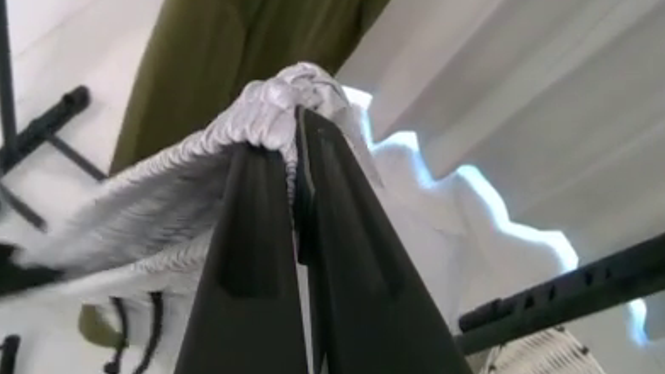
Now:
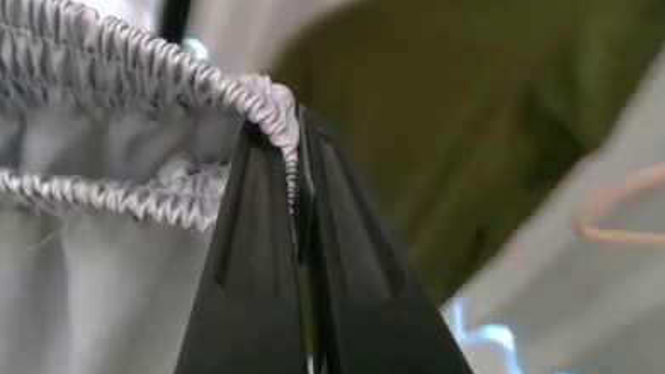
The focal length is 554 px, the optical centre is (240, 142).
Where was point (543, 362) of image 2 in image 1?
[446, 159]
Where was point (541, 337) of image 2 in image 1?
[443, 132]
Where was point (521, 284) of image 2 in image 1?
[425, 88]
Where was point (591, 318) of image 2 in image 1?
[490, 109]
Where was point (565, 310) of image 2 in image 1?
[466, 105]
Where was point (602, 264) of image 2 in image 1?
[501, 55]
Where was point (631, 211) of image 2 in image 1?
out of view
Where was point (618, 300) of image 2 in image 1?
[515, 87]
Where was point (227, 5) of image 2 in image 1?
out of view
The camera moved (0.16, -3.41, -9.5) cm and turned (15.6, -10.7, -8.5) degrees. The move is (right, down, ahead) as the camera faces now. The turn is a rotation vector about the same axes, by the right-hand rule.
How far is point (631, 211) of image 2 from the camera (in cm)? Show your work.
In image 1: out of view, so can't triangulate
Depth by eye ~ 97.8 cm
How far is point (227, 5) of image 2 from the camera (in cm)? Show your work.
In image 1: out of view, so can't triangulate
Depth by eye ~ 156.0 cm
